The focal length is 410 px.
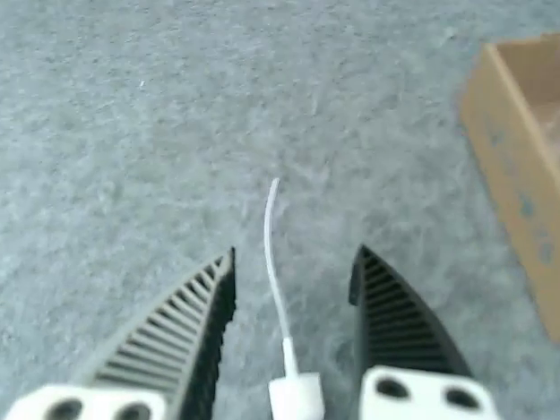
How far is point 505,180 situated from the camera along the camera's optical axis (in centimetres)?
19.5

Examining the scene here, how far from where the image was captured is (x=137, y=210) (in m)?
0.202

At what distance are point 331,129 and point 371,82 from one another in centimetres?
4.1

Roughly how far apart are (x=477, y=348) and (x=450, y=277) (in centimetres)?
3.3

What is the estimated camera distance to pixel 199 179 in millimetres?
211

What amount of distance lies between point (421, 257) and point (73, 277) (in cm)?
16.4

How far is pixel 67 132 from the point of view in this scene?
0.219 m

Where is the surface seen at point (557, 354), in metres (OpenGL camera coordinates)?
(0.125, -0.065, -0.185)

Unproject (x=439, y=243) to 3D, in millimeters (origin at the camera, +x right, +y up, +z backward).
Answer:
(79, -16, -203)

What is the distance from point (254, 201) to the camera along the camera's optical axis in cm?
20.7

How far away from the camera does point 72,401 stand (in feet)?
0.235

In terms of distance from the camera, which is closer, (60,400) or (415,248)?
(60,400)

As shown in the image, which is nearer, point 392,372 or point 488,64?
point 392,372

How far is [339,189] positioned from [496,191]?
7.7cm

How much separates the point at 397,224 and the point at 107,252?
14.1 centimetres

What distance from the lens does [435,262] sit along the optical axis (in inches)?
7.84

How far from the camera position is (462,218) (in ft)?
0.680

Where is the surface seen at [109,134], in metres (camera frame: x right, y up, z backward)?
(-0.092, 0.041, -0.220)

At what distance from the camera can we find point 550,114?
220 millimetres

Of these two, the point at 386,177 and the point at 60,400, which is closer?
the point at 60,400

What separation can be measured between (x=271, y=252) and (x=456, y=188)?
0.335 ft
